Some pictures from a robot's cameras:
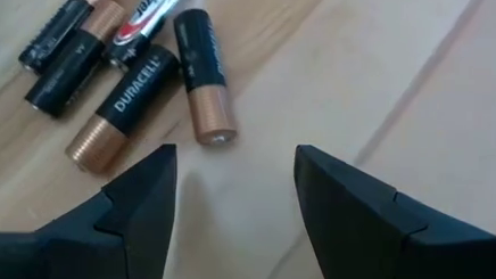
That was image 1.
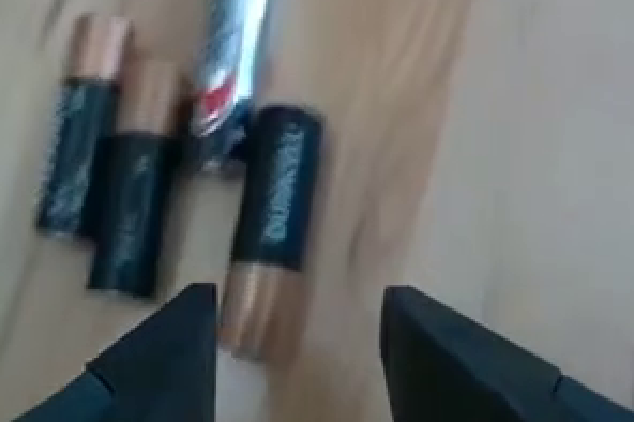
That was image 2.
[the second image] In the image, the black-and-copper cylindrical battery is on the left.
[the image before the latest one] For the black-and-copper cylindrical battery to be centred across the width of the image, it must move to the right.
